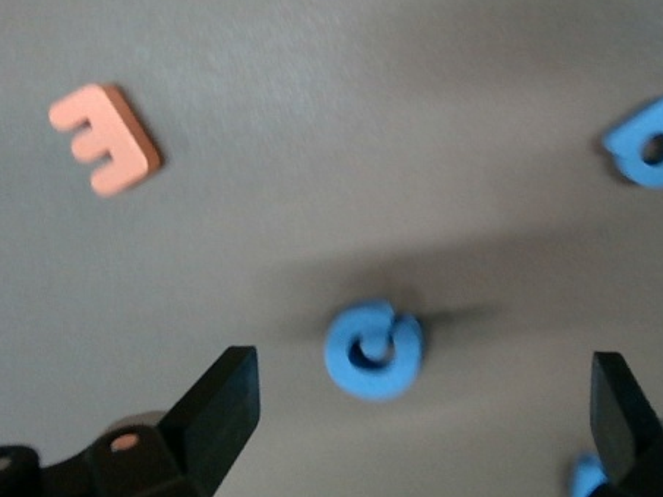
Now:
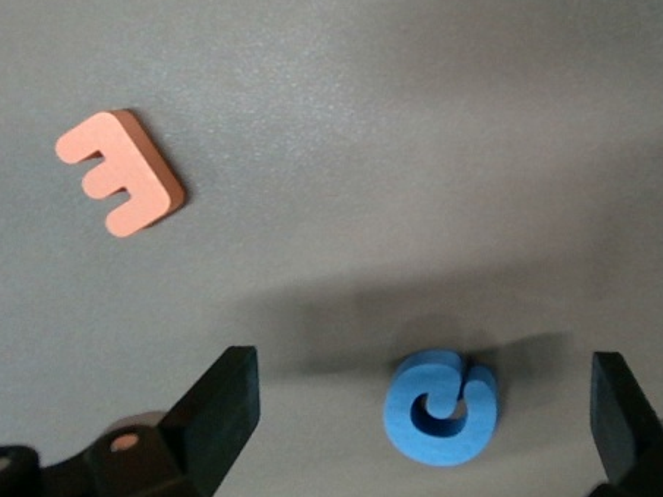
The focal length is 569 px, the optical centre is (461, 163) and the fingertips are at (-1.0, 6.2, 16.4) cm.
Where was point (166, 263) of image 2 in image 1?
[141, 219]
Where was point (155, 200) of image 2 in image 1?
[135, 164]
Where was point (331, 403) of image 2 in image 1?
[281, 344]
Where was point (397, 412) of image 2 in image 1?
[337, 352]
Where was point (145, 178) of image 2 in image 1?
[127, 145]
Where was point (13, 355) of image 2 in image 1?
[1, 294]
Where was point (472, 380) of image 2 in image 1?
[400, 325]
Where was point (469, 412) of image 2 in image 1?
[397, 354]
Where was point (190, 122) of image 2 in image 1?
[168, 98]
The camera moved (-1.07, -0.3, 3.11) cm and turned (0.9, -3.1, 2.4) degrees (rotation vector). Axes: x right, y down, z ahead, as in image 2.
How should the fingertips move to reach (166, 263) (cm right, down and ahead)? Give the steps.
Same point in image 1: (141, 219)
Lens distortion: small
With the camera's turn undone = (141, 219) rotated by (-0.9, 3.1, -2.4) degrees = (183, 239)
Parallax in y = 239 - 263 = -24 px
Pixels from centre = 239 - 163 = 76 px
Depth = (focal length * move down - pixels from centre * move ahead) / parallax = (569 * (-0.3) - 76 * 3.11) / (-24) = (-170.7 - 236.36) / (-24) = -407.06 / (-24) = 17.0 cm
Right of the camera = (x - centre x) * depth / focal length = (166 - 461) * 17.0 / 569 = -8.8 cm
Down from the camera = (y - centre y) * depth / focal length = (263 - 163) * 17.0 / 569 = 3.0 cm
Offset = (right, down, depth) - fingertips = (-8.8, 3.0, 17.0) - (-1.0, 6.2, 16.4) = (-7.8, -3.2, 0.6) cm
Between the fingers? no
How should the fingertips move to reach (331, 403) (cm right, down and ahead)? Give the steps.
Same point in image 1: (281, 344)
Lens distortion: small
With the camera's turn undone = (281, 344) rotated by (-0.9, 3.1, -2.4) degrees = (321, 358)
Parallax in y = 358 - 403 = -45 px
Pixels from centre = 358 - 163 = 195 px
Depth = (focal length * move down - pixels from centre * move ahead) / parallax = (569 * (-0.3) - 195 * 3.11) / (-45) = (-170.7 - 606.45) / (-45) = -777.15 / (-45) = 17.3 cm
Right of the camera = (x - centre x) * depth / focal length = (331 - 461) * 17.3 / 569 = -4.0 cm
Down from the camera = (y - centre y) * depth / focal length = (403 - 163) * 17.3 / 569 = 7.3 cm
Offset = (right, down, depth) - fingertips = (-4.0, 7.3, 17.3) - (-1.0, 6.2, 16.4) = (-3.0, 1.1, 0.9) cm
Between the fingers? maybe
